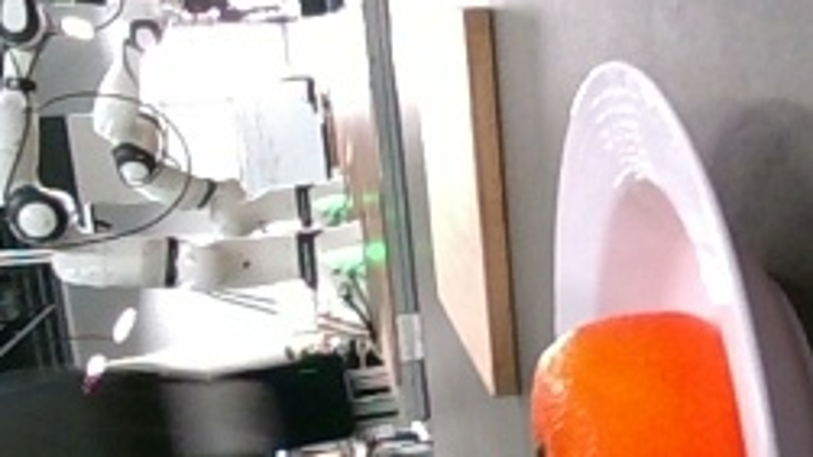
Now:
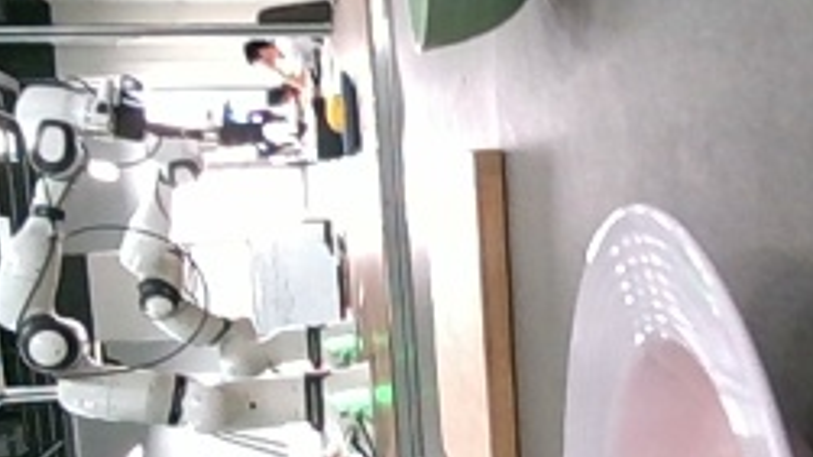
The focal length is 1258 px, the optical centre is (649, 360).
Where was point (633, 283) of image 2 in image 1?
[611, 131]
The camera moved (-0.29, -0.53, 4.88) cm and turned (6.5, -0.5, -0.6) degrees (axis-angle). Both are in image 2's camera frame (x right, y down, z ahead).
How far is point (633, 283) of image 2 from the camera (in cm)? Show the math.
In image 1: (611, 131)
Lens distortion: small
With the camera's turn undone = (611, 131) rotated by (-6.5, 0.5, 0.6) degrees = (624, 276)
Shift in x = 624 - 633 = -9 px, too small to triangulate
Depth by eye ≈ 29.9 cm
